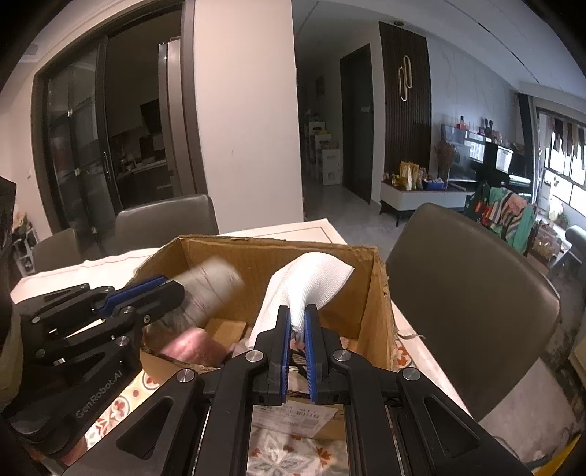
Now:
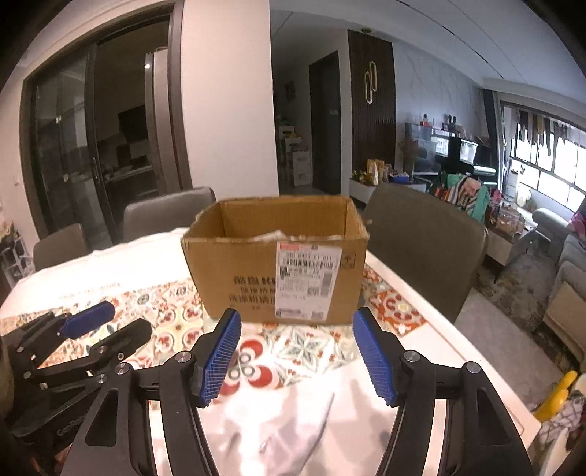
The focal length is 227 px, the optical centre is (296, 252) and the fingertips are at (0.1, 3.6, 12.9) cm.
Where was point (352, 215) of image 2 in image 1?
[379, 283]
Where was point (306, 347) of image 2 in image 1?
[279, 465]
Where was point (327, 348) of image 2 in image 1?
[307, 470]
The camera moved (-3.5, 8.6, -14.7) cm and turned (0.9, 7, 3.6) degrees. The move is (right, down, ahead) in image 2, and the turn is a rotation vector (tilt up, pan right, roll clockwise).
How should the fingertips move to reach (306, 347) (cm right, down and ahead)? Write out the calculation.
Match in image 1: (279, 465)
Lens distortion: too large to triangulate
Depth by eye ≈ 29.1 cm
Right of the camera ≈ 1.4 cm
Down from the camera ≈ 13.0 cm
From the fingertips = (right, down, depth) - fingertips = (1.4, 13.0, 29.1) - (0.1, 3.6, 12.9) = (1.3, 9.4, 16.2) cm
Between the fingers? no
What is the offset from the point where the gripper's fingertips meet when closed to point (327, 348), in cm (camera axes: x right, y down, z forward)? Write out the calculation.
Match in image 1: (307, 470)
Lens distortion: too large to triangulate
Depth by eye ≈ 28.6 cm
Right of the camera ≈ 4.2 cm
Down from the camera ≈ 13.0 cm
From the fingertips = (right, down, depth) - fingertips = (4.2, 13.0, 28.6) - (0.1, 3.6, 12.9) = (4.1, 9.4, 15.7) cm
Between the fingers? no
